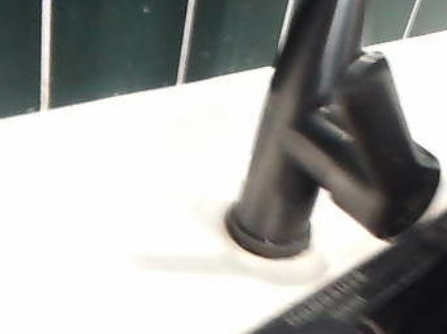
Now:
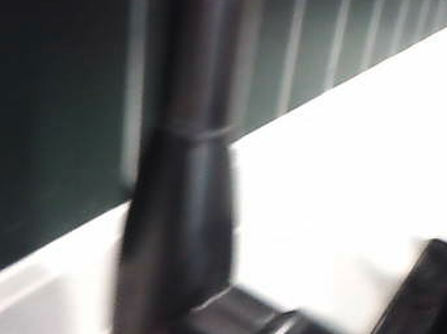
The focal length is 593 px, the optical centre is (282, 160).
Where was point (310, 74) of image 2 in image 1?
[436, 11]
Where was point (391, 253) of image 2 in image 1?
out of view
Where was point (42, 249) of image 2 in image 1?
[215, 79]
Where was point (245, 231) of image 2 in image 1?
hidden
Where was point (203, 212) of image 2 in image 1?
[339, 40]
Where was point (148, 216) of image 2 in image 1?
[303, 36]
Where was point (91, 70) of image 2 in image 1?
out of view
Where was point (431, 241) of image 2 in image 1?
out of view
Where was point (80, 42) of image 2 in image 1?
out of view
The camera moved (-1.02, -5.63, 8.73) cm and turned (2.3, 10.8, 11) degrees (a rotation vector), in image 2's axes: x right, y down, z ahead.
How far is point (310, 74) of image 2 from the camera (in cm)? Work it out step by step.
Match in image 1: (436, 11)
Lens distortion: small
Corrected for the turn = (436, 11) rotated by (-2.3, -10.8, -11) degrees = (293, 24)
Disparity in y = 24 - 74 = -50 px
Pixels from centre = 24 - 160 = -136 px
Depth = (focal length * move down - pixels from centre * move ahead) / disparity = (593 * (-5.63) - (-136) * 8.73) / (-50) = (-3338.59 - (-1187.28)) / (-50) = -2151.31 / (-50) = 43.0 cm
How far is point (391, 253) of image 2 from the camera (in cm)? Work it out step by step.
Match in image 1: out of view, so can't triangulate
Depth ~ 39.1 cm
